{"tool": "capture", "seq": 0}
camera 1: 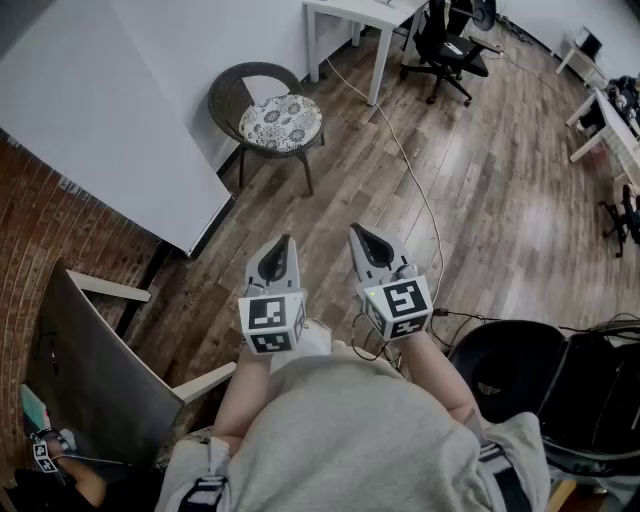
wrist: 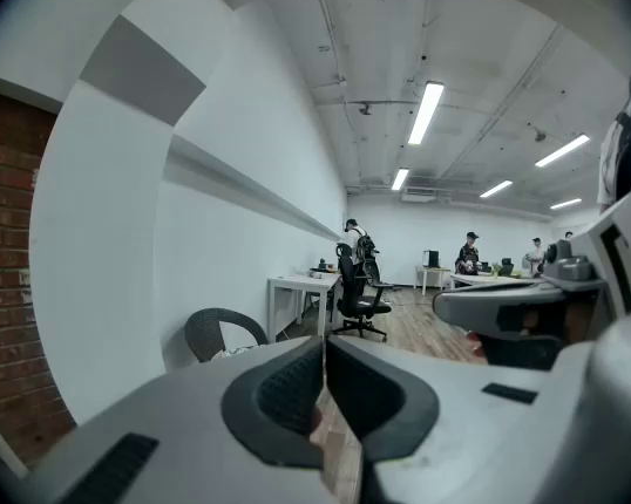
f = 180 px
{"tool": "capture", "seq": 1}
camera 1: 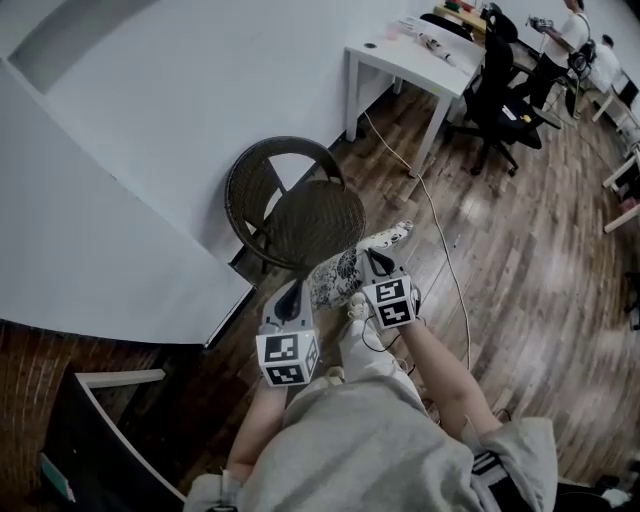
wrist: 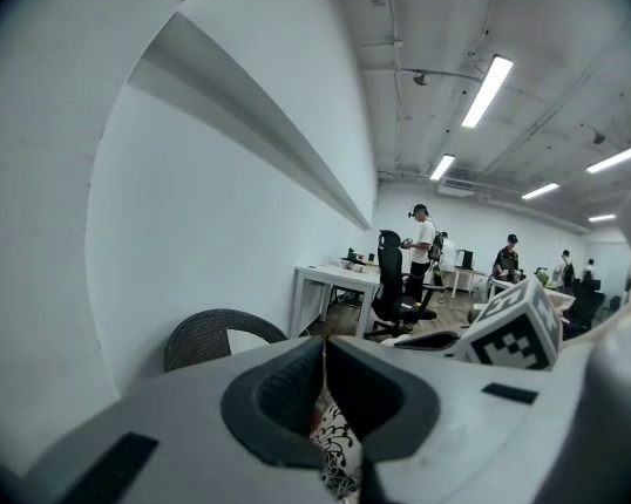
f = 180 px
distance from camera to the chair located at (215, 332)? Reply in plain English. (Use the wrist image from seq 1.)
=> Roughly 0.61 m.
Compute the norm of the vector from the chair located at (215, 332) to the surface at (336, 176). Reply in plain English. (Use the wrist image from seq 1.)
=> Estimated: 1.31 m.
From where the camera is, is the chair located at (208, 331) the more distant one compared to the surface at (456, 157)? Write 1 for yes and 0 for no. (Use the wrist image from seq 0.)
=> 0
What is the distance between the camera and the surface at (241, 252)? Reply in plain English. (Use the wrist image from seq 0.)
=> I'd estimate 1.29 m.
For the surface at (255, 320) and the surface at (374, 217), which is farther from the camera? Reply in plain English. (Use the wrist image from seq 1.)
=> Farther: the surface at (374, 217)
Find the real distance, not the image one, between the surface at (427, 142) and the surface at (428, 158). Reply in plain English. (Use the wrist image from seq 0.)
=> ~0.69 m
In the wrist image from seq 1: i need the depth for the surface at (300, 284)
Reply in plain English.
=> 1.32 m or so.
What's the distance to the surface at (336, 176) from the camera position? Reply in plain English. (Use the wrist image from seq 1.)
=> It's about 1.35 m away.
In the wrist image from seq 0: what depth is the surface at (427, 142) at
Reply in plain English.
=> 2.92 m, roughly.
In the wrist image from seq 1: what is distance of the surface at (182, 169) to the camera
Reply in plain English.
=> Roughly 0.46 m from the viewpoint.
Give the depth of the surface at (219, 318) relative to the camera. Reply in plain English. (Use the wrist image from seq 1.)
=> About 0.65 m from the camera.
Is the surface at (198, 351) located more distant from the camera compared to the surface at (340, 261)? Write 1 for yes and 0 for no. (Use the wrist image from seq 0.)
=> 0
